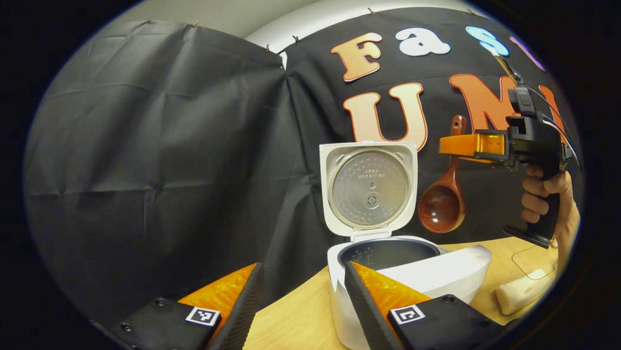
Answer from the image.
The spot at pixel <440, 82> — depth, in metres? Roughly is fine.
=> Around 0.47 m.
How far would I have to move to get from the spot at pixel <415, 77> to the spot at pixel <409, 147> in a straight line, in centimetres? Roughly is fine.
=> Around 40 cm.
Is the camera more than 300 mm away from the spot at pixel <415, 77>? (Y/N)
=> Y.
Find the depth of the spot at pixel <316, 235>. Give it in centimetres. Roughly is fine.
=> Around 81 cm.
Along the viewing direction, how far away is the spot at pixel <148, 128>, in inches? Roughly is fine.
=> Around 17 in.
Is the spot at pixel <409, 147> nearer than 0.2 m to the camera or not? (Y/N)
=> N.
